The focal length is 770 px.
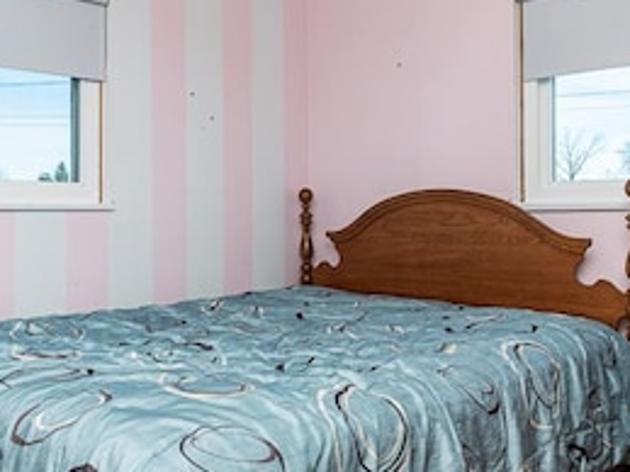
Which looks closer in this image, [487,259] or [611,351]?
[611,351]

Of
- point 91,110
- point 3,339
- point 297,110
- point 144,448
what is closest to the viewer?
point 144,448

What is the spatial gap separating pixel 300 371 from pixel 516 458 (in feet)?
1.98

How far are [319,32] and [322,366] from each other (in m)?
2.49

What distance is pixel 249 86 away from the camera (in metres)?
3.72

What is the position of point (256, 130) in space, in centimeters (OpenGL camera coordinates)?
(-30, 51, -375)

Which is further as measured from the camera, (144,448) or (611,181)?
(611,181)

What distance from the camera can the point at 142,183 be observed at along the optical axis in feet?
10.6

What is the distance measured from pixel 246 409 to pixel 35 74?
2015mm

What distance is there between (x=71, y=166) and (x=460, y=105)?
168 centimetres

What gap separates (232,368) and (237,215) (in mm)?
1840

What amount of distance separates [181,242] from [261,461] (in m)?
2.18

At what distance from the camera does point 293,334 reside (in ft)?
7.98

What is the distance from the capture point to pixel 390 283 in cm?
352

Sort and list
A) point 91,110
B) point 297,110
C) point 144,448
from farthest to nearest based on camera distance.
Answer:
point 297,110 → point 91,110 → point 144,448

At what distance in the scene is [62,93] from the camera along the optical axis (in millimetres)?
3064

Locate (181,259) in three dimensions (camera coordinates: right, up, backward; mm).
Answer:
(-603, -105, -3383)

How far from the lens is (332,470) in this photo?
1410mm

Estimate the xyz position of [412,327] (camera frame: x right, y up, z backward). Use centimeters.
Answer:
(31, -30, -256)

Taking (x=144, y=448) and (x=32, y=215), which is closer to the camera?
(x=144, y=448)

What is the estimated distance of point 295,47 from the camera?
3968 millimetres

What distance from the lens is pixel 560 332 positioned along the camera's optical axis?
98.1 inches

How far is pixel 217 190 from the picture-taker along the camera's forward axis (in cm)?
356
